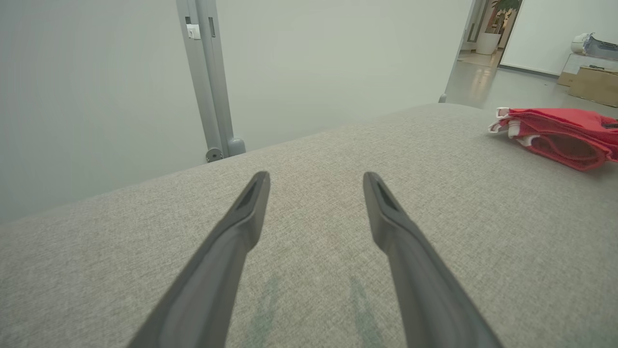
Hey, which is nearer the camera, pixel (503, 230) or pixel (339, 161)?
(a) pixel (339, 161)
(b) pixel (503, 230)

(b) pixel (503, 230)

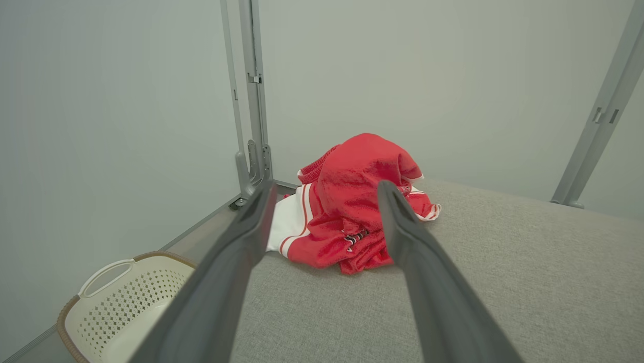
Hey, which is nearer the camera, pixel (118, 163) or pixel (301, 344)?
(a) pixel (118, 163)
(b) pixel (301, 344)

(b) pixel (301, 344)

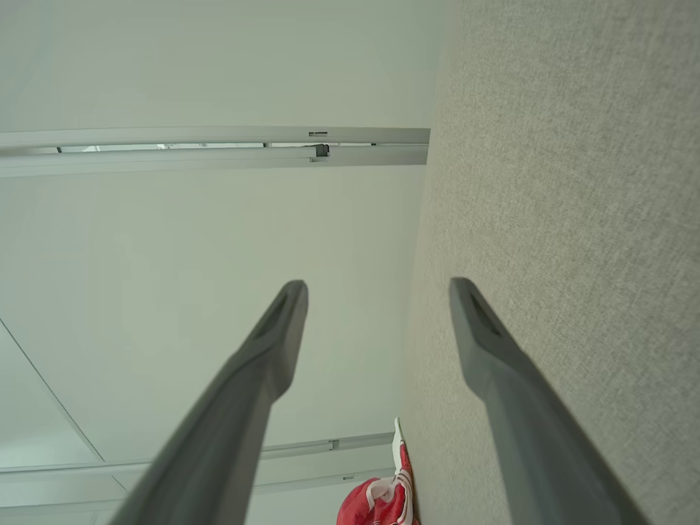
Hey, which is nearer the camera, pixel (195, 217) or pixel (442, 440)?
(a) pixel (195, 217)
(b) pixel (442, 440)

(b) pixel (442, 440)

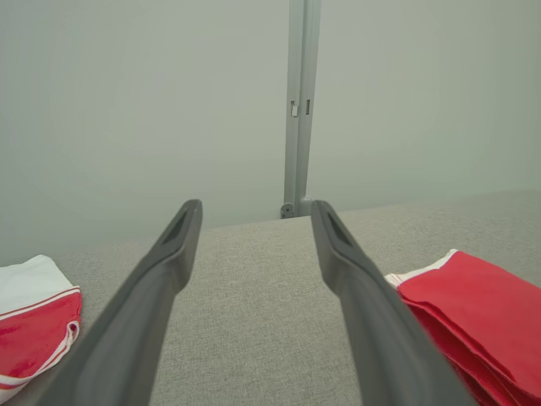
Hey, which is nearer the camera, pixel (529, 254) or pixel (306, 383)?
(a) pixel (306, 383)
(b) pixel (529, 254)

(a) pixel (306, 383)

